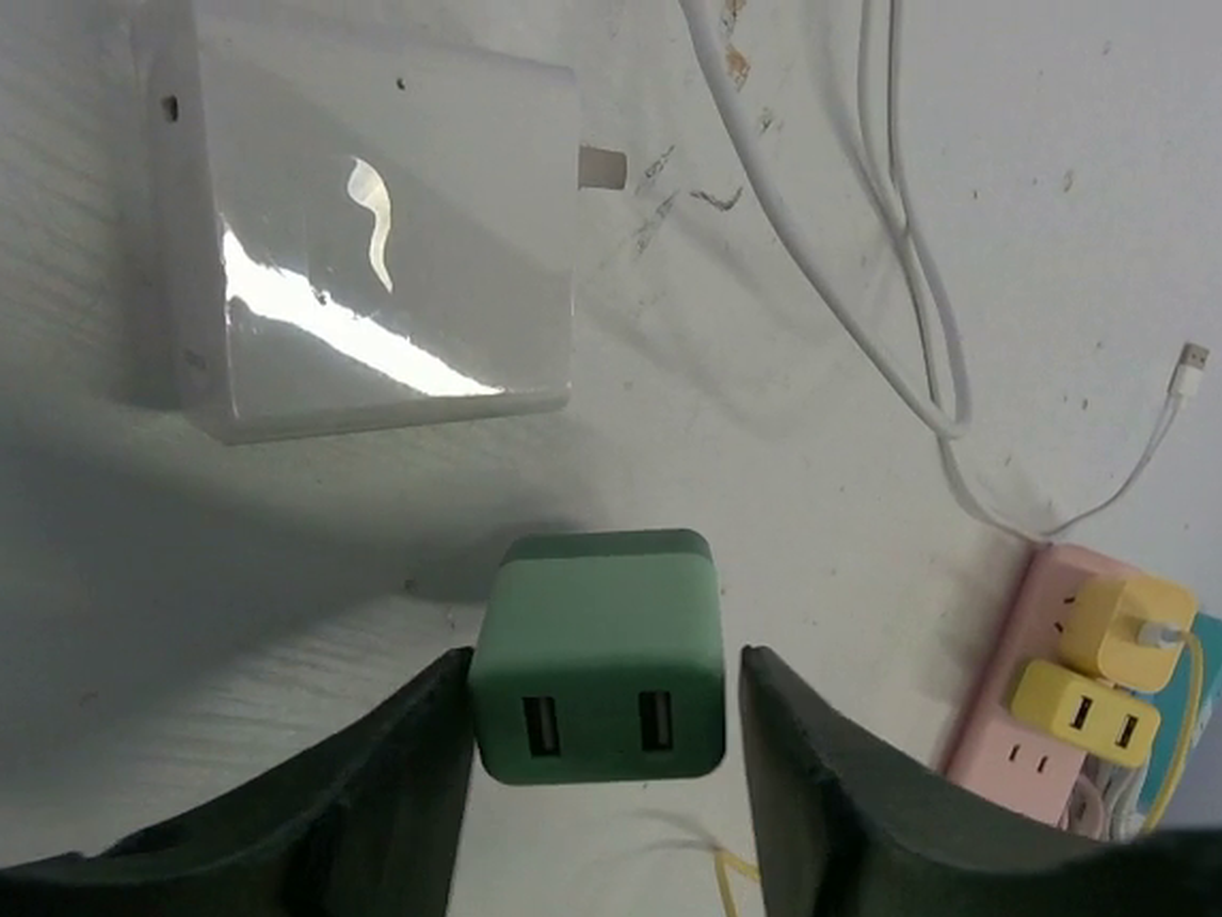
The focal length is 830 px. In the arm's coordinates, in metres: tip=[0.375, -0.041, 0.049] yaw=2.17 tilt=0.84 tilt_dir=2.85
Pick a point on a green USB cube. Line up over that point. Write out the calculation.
Green USB cube: at (598, 660)
Where the gripper would land: (491, 583)
Offset right in the picture ≈ -0.017 m, ignoring height (the point only appears right of the landing spot because of the viewpoint)
Offset up in the picture ≈ 0.014 m, ignoring height (the point only appears below the landing spot because of the viewpoint)
Picture right, in the arm's axes = (cos(yaw), sin(yaw)) = (cos(2.17), sin(2.17)) = (-0.564, 0.826)
Picture up, in the arm's axes = (-sin(yaw), cos(yaw)) = (-0.826, -0.564)
Move = offset right × picture right + offset up × picture up = -0.017 × (-0.564, 0.826) + 0.014 × (-0.826, -0.564) = (-0.002, -0.022) m
Goal = tip + move = (0.375, -0.041) + (-0.002, -0.022) = (0.373, -0.063) m
Length of the move = √((-0.002)² + (-0.022)²) = 0.022 m
Already lined up (within 0.02 m)? 0.022 ≥ 0.02, so no
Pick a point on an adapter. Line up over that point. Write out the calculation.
Adapter: at (367, 192)
Where the gripper would land: (491, 583)
Offset right in the picture ≈ -0.031 m
Offset up in the picture ≈ 0.077 m
Picture right, in the arm's axes = (cos(yaw), sin(yaw)) = (cos(2.17), sin(2.17)) = (-0.564, 0.826)
Picture up, in the arm's axes = (-sin(yaw), cos(yaw)) = (-0.826, -0.564)
Move = offset right × picture right + offset up × picture up = -0.031 × (-0.564, 0.826) + 0.077 × (-0.826, -0.564) = (-0.046, -0.069) m
Goal = tip + move = (0.375, -0.041) + (-0.046, -0.069) = (0.329, -0.110) m
Length of the move = √((-0.046)² + (-0.069)²) = 0.083 m
Already lined up (within 0.02 m)? 0.083 ≥ 0.02, so no
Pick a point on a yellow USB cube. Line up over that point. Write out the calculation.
Yellow USB cube: at (1092, 715)
Where the gripper would land: (491, 583)
Offset right in the picture ≈ 0.216 m
Offset up in the picture ≈ -0.099 m
Picture right, in the arm's axes = (cos(yaw), sin(yaw)) = (cos(2.17), sin(2.17)) = (-0.564, 0.826)
Picture up, in the arm's axes = (-sin(yaw), cos(yaw)) = (-0.826, -0.564)
Move = offset right × picture right + offset up × picture up = 0.216 × (-0.564, 0.826) + (-0.099) × (-0.826, -0.564) = (-0.040, 0.234) m
Goal = tip + move = (0.375, -0.041) + (-0.040, 0.234) = (0.335, 0.193) m
Length of the move = √((-0.040)² + 0.234²) = 0.237 m
Already lined up (within 0.02 m)? 0.237 ≥ 0.02, so no
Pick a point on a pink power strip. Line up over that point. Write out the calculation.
Pink power strip: at (1007, 762)
Where the gripper would land: (491, 583)
Offset right in the picture ≈ 0.226 m
Offset up in the picture ≈ -0.142 m
Picture right, in the arm's axes = (cos(yaw), sin(yaw)) = (cos(2.17), sin(2.17)) = (-0.564, 0.826)
Picture up, in the arm's axes = (-sin(yaw), cos(yaw)) = (-0.826, -0.564)
Move = offset right × picture right + offset up × picture up = 0.226 × (-0.564, 0.826) + (-0.142) × (-0.826, -0.564) = (-0.010, 0.267) m
Goal = tip + move = (0.375, -0.041) + (-0.010, 0.267) = (0.365, 0.226) m
Length of the move = √((-0.010)² + 0.267²) = 0.267 m
Already lined up (within 0.02 m)? 0.267 ≥ 0.02, so no
